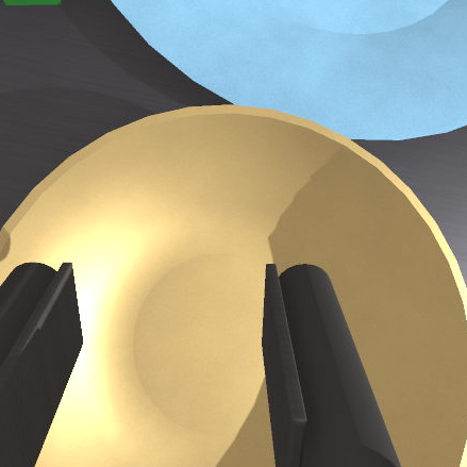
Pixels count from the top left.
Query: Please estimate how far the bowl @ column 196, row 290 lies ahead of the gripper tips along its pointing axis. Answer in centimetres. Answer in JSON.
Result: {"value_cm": 6.9}
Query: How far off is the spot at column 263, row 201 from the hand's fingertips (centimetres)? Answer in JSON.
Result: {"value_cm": 9.0}
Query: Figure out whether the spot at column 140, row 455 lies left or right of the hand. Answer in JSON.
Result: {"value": "left"}
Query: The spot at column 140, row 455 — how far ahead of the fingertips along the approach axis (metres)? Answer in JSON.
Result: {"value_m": 0.032}
